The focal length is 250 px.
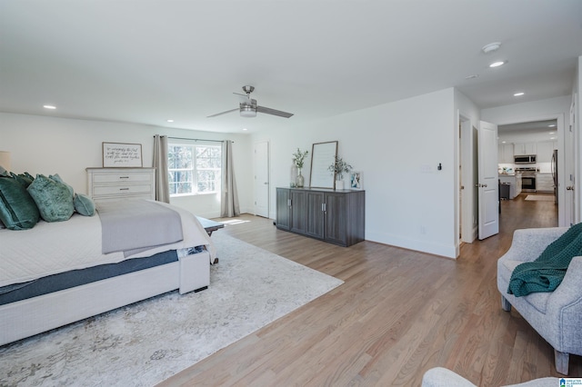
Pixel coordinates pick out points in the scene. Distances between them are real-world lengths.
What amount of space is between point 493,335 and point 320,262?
193 cm

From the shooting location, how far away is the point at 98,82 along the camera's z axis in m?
3.04

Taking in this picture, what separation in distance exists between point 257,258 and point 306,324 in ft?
5.48

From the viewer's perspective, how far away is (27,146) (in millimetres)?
4574

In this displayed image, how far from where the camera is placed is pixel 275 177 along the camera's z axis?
21.9ft

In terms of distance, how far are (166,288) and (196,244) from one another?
0.49 m

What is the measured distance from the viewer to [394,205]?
420 cm

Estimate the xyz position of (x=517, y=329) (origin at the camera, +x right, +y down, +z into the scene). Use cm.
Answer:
(174, 104, 195)

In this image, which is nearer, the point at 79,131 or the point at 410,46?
the point at 410,46

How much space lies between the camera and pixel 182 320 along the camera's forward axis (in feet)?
7.00

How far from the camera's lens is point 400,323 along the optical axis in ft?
6.79

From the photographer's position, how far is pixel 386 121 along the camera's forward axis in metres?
4.18

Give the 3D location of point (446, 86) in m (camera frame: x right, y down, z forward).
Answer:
(2.09, -1.43, 3.41)

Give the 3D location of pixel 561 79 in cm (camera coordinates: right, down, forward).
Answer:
(338, -142, 318)

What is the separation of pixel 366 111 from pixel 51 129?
580 centimetres

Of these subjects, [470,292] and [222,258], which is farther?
[222,258]

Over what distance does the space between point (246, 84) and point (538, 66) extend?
3268 millimetres

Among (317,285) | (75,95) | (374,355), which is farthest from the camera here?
(75,95)

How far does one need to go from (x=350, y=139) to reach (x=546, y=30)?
9.43ft

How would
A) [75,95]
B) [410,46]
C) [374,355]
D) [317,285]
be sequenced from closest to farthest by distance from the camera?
1. [374,355]
2. [410,46]
3. [317,285]
4. [75,95]

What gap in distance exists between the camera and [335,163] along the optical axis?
4.95 meters

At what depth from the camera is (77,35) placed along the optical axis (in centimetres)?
203

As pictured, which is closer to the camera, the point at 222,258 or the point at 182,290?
the point at 182,290
